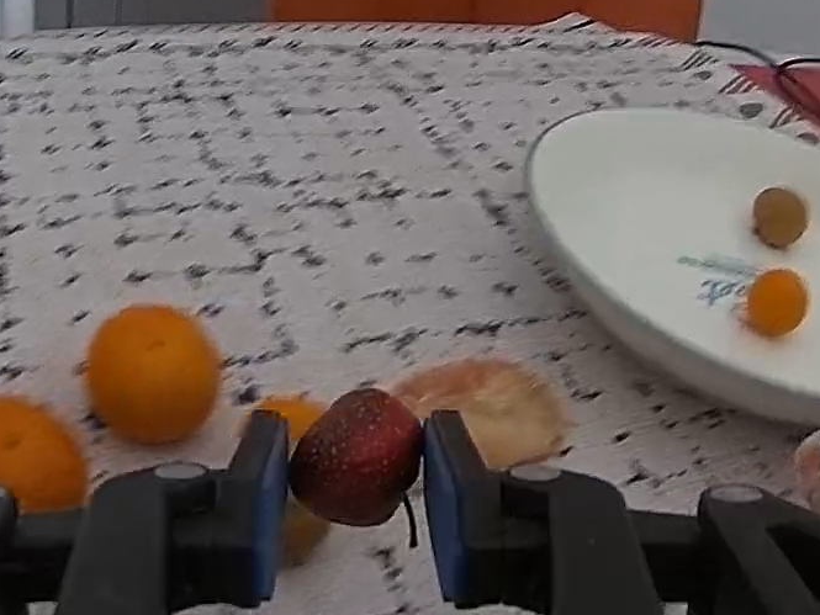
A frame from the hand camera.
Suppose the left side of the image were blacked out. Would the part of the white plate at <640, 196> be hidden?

no

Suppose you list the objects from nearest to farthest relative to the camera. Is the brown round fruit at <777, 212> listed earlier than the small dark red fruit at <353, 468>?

no

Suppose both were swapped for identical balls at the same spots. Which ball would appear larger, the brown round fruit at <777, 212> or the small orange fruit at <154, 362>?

the small orange fruit

